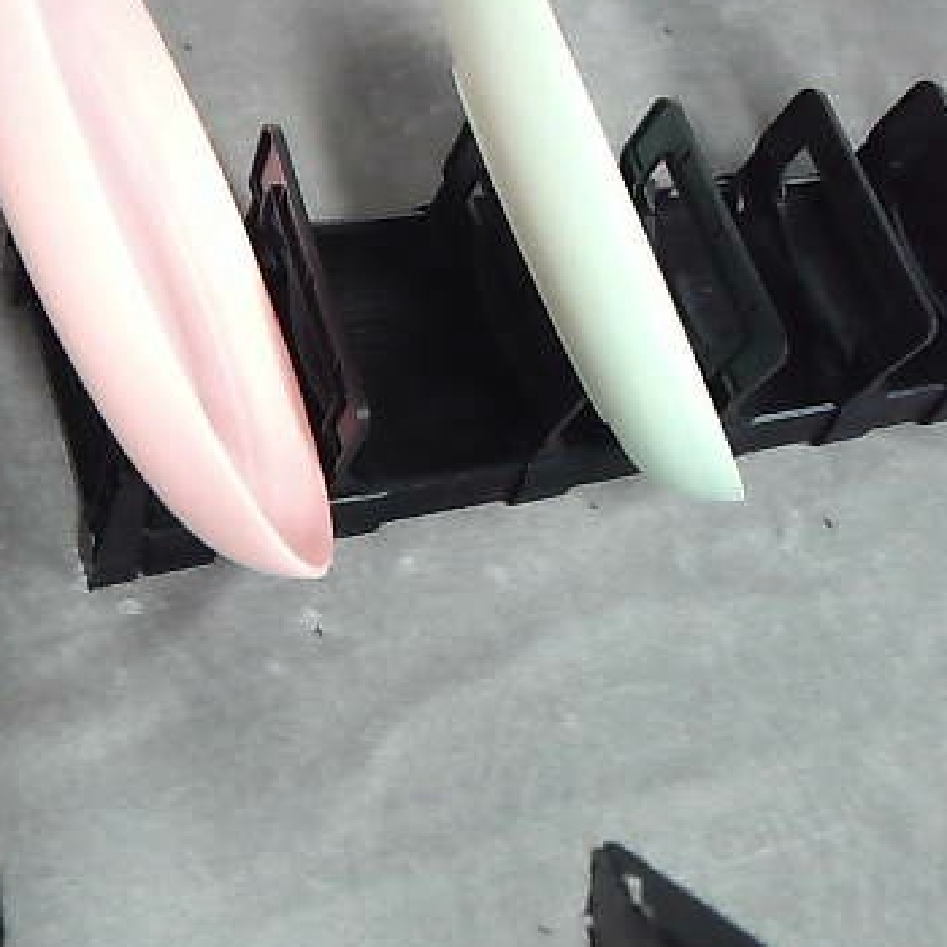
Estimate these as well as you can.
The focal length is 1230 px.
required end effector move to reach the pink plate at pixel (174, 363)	28mm left, 26mm up, 156mm forward
